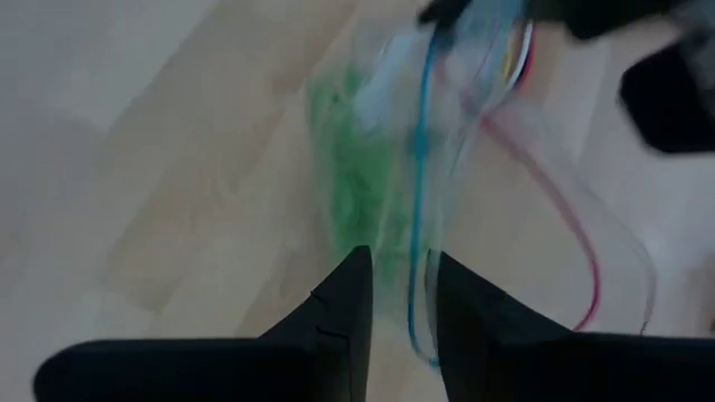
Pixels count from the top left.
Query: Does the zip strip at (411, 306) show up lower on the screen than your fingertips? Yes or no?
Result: yes
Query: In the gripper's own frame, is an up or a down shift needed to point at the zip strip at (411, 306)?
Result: down
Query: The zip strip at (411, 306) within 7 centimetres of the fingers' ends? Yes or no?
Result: no
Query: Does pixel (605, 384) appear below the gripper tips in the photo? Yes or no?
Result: yes
